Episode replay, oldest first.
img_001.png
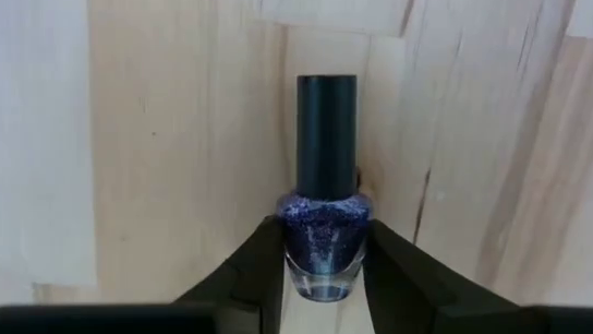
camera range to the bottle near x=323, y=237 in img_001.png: 9.1 centimeters
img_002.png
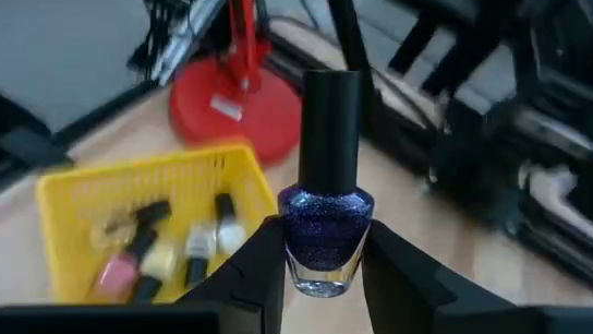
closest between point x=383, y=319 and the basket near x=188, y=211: point x=383, y=319
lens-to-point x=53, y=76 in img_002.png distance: 125.2 centimeters
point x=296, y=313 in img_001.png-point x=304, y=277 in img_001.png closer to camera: point x=304, y=277 in img_001.png
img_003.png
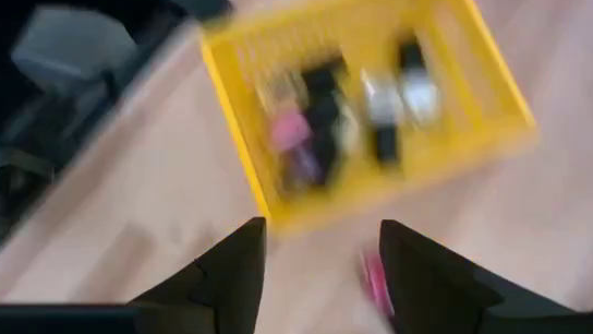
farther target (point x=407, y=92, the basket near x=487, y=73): point x=407, y=92
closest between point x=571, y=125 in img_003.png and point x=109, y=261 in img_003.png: point x=109, y=261 in img_003.png
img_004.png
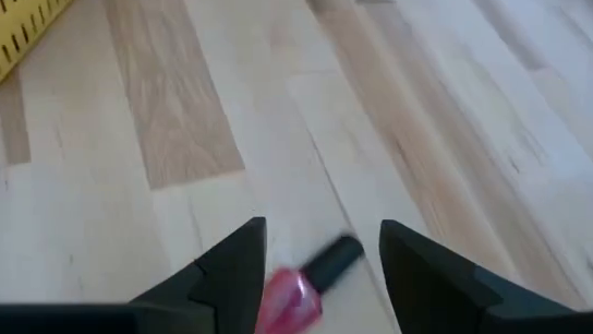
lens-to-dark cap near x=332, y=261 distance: 16.7 centimeters
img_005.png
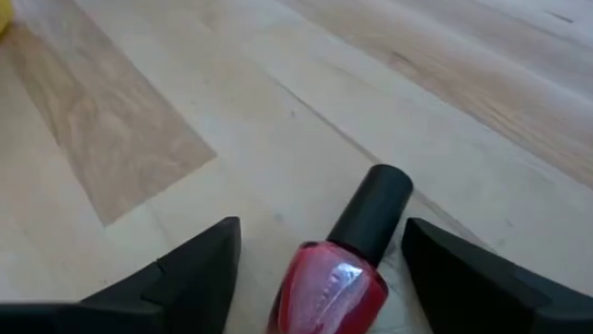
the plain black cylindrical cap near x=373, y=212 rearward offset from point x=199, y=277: 2.9 centimeters
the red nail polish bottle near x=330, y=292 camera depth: 8.1 centimeters
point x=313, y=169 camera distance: 12.4 centimeters
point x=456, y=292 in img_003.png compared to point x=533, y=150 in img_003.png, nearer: point x=456, y=292 in img_003.png
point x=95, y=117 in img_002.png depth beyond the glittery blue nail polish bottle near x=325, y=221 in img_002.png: 23.7 centimeters
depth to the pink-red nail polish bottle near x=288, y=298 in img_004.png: 14.4 centimeters
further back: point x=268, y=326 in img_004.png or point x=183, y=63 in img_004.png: point x=183, y=63 in img_004.png
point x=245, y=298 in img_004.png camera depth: 7.9 centimeters
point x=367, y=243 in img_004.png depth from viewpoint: 18.4 centimeters
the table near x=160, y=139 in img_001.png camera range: 10.5 centimeters
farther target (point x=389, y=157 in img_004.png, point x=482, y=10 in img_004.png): point x=482, y=10 in img_004.png
